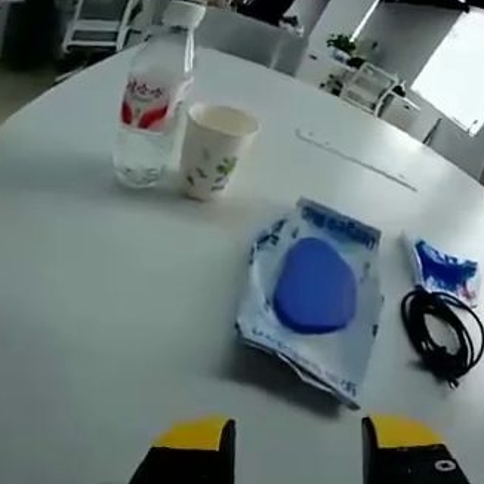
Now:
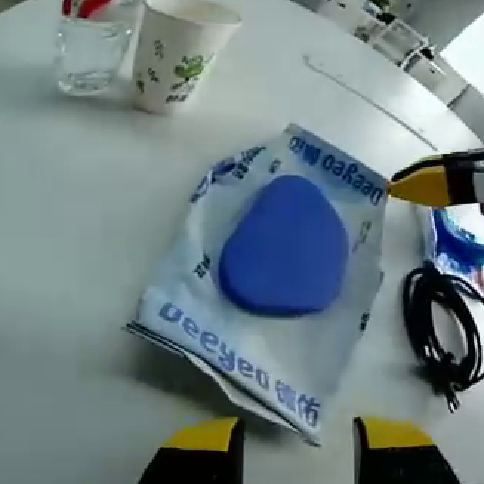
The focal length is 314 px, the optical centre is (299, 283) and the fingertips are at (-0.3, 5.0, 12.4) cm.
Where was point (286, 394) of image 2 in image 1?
[333, 379]
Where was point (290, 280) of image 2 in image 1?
[321, 308]
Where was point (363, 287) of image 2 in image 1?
[371, 308]
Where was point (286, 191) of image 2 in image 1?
[306, 249]
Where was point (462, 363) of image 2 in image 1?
[457, 354]
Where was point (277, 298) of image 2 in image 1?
[315, 320]
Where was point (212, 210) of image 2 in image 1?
[262, 269]
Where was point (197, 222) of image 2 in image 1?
[256, 278]
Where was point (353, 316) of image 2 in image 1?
[366, 327]
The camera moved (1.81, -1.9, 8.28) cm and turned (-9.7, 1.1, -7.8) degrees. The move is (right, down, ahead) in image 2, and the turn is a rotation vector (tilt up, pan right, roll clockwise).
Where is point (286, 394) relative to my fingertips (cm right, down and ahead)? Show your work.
In image 1: (333, 379)
Lens distortion: small
Corrected for the turn = (333, 379) rotated by (9.7, -1.1, 7.8) degrees = (316, 326)
Parallax in y = 326 − 394 = -68 px
Pixels from centre = 326 − 283 = 43 px
Depth = (focal length × move down − pixels from centre × move ahead) ÷ parallax = (314 × (-1.9) − 43 × 8.28) ÷ (-68) = (-596.6 − 356.04) ÷ (-68) = -952.64 ÷ (-68) = 14.0 cm
Right of the camera ≈ -0.6 cm
Down from the camera ≈ 5.2 cm
Offset = (right, down, depth) − fingertips = (-0.6, 5.2, 14.0) − (-0.3, 5.0, 12.4) = (-0.3, 0.2, 1.6) cm
Between the fingers? no
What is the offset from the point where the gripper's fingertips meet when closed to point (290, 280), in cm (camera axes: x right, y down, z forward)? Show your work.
In image 1: (321, 308)
Lens distortion: small
Corrected for the turn = (321, 308) rotated by (9.7, -1.1, 7.8) degrees = (315, 257)
Parallax in x = 315 − 290 = 25 px
Pixels from centre = 315 − 299 = 16 px
Depth = (focal length × move right − pixels from centre × move ahead) ÷ parallax = (314 × 1.81 − 16 × 8.28) ÷ 25 = (568.34 − 132.48) ÷ 25 = 435.86 ÷ 25 = 17.4 cm
Right of the camera = (x − centre x) × depth ÷ focal length = (290 − 299) × 17.4 ÷ 314 = -0.5 cm
Down from the camera = (y − centre y) × depth ÷ focal length = (280 − 283) × 17.4 ÷ 314 = -0.2 cm
Offset = (right, down, depth) − fingertips = (-0.5, -0.2, 17.4) − (-0.3, 5.0, 12.4) = (-0.2, -5.2, 5.0) cm
Between the fingers? no
